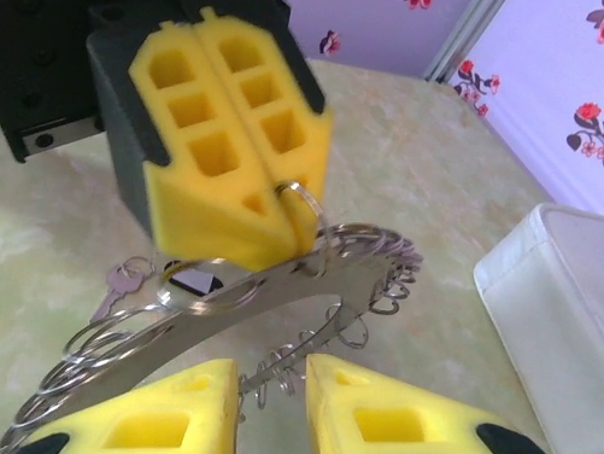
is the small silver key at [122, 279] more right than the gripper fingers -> No.
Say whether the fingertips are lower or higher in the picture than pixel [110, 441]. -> Higher.
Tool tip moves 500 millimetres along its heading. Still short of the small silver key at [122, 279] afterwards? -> No.
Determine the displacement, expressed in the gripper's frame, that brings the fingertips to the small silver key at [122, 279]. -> 104 millimetres left, 125 millimetres down and 213 millimetres forward.
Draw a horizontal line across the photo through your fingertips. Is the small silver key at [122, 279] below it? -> No.
